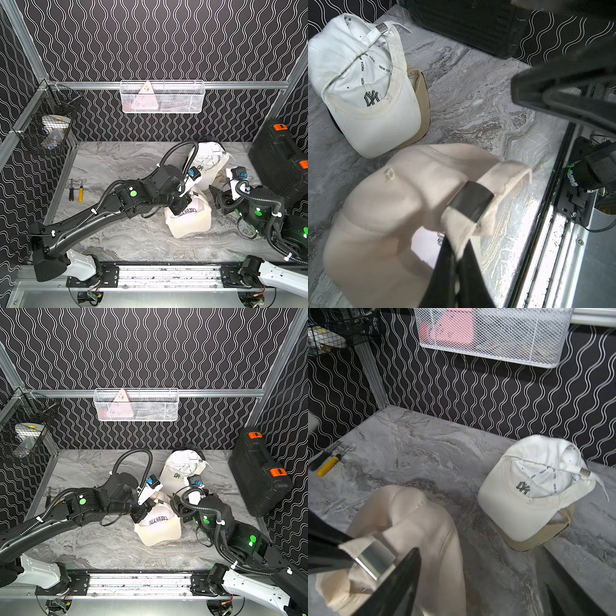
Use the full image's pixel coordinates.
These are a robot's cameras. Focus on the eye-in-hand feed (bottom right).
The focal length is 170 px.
Q: Compute the distance along the gripper's forward axis from the finger tips to the buckle at pixel [374, 561].
A: 1.3 cm
Q: For the buckle at pixel [374, 561], what's the left/right correction for the gripper?
A: 7.3 cm left
Q: Relative to the claw's center line in the wrist camera, how far up or down is the buckle at pixel [374, 561]?
A: 2.4 cm down
